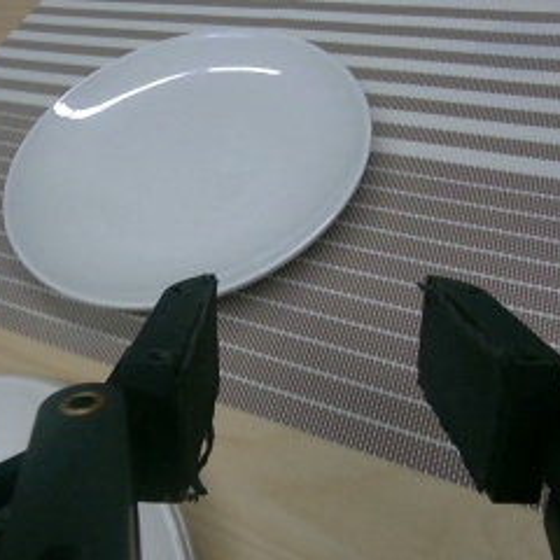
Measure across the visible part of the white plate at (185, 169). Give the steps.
Actual size ≈ 19.7 cm
Edge pixels: (3, 205), (369, 130)
Apparent size = √((369 - 3)² + (205 - 130)²) = 374 px
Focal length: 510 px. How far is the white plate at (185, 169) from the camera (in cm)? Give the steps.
Depth = focal length × actual size / apparent size = 510 × 19.7 / 374 = 26.9 cm
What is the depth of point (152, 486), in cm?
7.4
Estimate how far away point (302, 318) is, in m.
0.225
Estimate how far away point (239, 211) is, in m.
0.258
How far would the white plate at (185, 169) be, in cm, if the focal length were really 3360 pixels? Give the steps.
Depth = focal length × actual size / apparent size = 3360 × 19.7 / 374 = 177.0 cm
